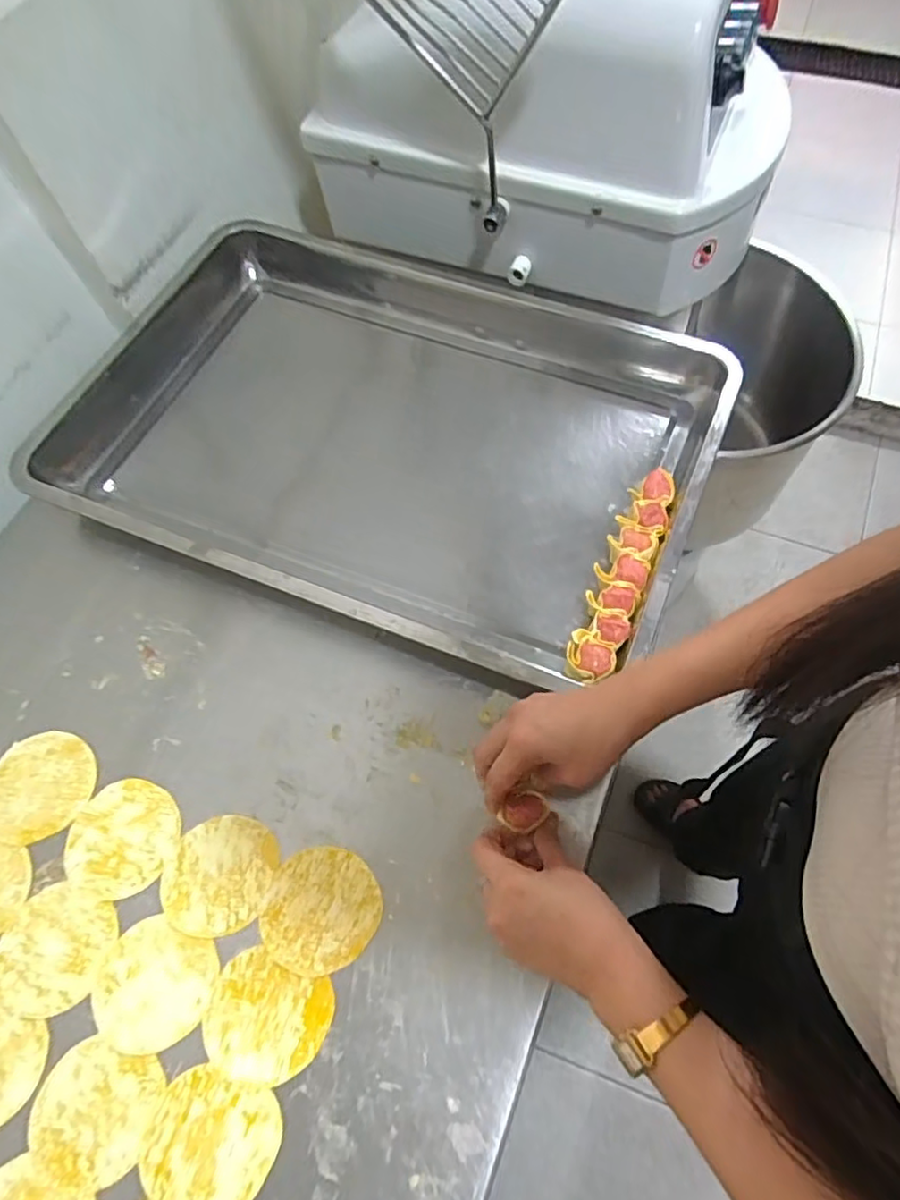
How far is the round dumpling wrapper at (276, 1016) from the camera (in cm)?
42.1
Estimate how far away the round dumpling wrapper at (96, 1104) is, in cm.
40.2
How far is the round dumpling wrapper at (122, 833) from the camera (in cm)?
46.9
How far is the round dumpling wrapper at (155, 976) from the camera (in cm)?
43.0
